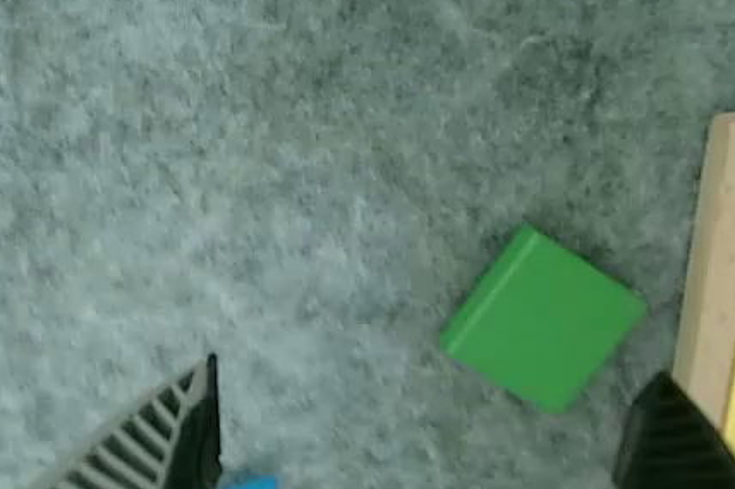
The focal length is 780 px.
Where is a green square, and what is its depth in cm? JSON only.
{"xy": [543, 318], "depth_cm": 17.1}
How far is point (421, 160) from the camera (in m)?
0.16
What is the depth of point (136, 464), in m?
0.10
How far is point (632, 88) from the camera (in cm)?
16.0
